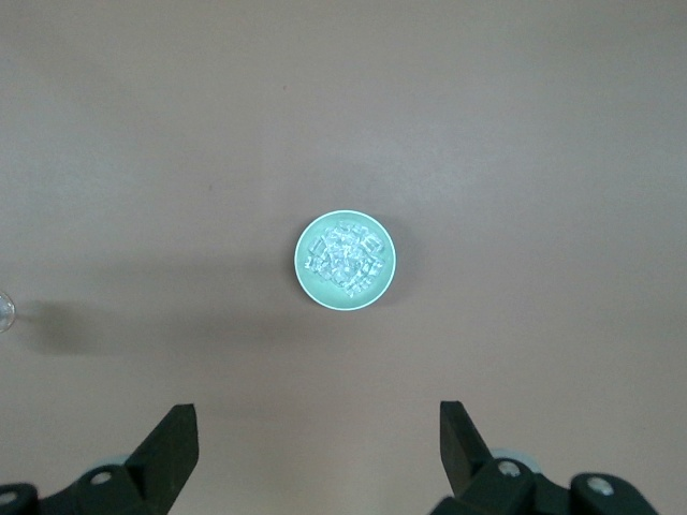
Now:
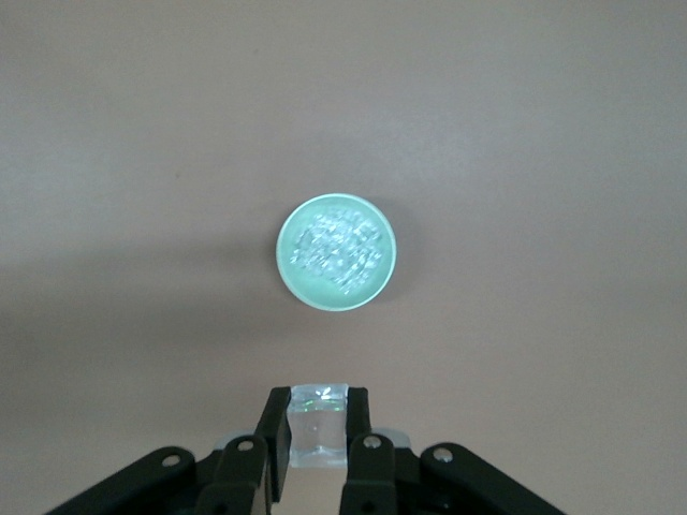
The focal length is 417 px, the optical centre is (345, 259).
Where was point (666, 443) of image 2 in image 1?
[629, 442]
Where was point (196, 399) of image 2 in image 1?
[216, 386]
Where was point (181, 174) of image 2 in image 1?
[215, 188]
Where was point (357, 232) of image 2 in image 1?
[364, 243]
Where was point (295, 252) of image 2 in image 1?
[309, 258]
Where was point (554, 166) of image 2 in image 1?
[534, 194]
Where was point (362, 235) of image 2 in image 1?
[367, 246]
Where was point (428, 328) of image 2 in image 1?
[422, 330]
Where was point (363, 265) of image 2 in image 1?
[367, 272]
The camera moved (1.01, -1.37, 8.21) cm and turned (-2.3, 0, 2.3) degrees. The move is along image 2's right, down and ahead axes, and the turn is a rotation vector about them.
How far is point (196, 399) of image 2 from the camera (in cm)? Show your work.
In image 1: (216, 386)
Lens distortion: small
Without the rotation = (216, 386) rotated by (2.3, 0, -2.3) degrees = (222, 373)
Shift in x = 222 − 196 = 26 px
Pixels from centre = 222 − 345 = -123 px
Depth = (focal length × move right − pixels from centre × move ahead) ÷ shift = (417 × 1.01 − (-123) × 8.21) ÷ 26 = (421.17 − (-1009.83)) ÷ 26 = 1431 ÷ 26 = 55.0 cm
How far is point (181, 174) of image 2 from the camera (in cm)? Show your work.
In image 1: (215, 188)
Lens distortion: small
Without the rotation = (215, 188) rotated by (2.3, 0, -2.3) degrees = (211, 176)
Shift in x = 211 − 181 = 30 px
Pixels from centre = 211 − 345 = -134 px
Depth = (focal length × move right − pixels from centre × move ahead) ÷ shift = (417 × 1.01 − (-134) × 8.21) ÷ 30 = (421.17 − (-1100.14)) ÷ 30 = 1521.31 ÷ 30 = 50.7 cm
